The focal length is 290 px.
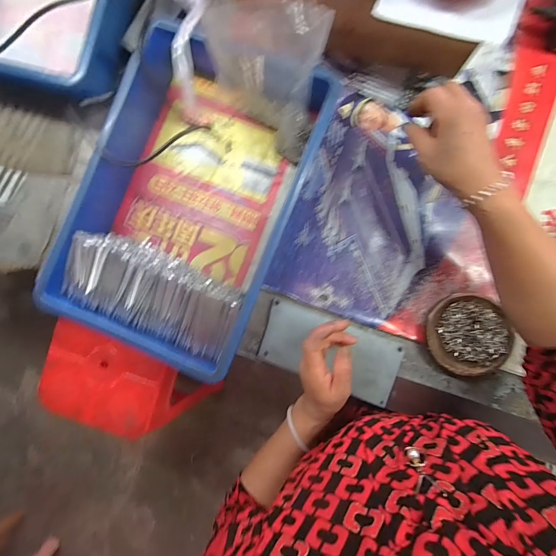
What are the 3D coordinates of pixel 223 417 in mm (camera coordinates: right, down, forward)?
(-200, 512, 1053)

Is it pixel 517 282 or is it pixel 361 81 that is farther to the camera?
pixel 361 81

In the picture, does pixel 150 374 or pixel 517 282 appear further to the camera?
pixel 150 374

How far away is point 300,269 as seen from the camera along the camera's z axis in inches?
17.36

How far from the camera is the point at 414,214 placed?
0.430 metres

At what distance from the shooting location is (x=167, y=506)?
106.0 centimetres

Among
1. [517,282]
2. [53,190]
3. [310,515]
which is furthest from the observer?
[53,190]

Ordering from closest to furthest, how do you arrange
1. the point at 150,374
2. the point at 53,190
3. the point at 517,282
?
the point at 517,282 → the point at 53,190 → the point at 150,374

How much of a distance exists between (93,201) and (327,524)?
473mm

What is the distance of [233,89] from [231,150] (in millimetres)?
87

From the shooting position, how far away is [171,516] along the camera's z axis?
1056 mm

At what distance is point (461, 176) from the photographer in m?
0.304

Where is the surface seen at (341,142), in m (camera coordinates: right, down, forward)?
(0.098, -0.208, 0.441)

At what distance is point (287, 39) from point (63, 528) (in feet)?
5.229

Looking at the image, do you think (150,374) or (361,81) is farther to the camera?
(150,374)

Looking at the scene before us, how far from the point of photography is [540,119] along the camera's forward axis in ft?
1.348

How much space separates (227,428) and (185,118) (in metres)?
0.993

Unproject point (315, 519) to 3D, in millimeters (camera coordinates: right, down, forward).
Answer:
(32, 207, 247)

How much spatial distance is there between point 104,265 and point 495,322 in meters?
0.543

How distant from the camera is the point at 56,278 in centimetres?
40.2

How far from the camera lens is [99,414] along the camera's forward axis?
62.7cm

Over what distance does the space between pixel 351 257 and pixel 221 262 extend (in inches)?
7.90

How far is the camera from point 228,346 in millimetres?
377
